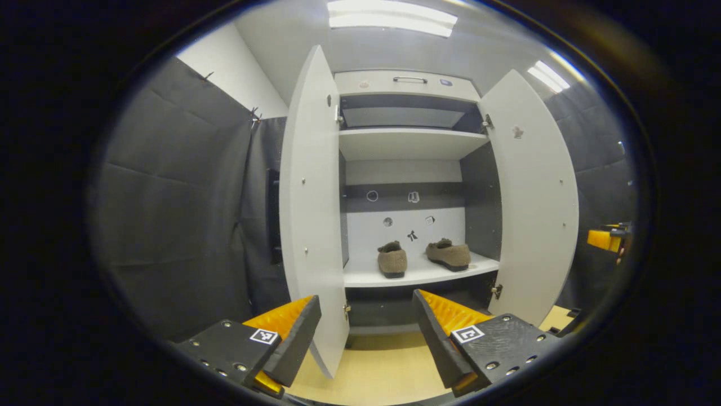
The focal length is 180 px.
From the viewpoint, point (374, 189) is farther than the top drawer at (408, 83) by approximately 0.242 meters.
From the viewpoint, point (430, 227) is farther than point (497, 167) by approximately 0.263 meters.
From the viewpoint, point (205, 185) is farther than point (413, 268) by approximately 0.148 meters.
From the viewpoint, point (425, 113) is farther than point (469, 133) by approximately 0.138 meters.
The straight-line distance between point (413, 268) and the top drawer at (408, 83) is 0.735 meters.
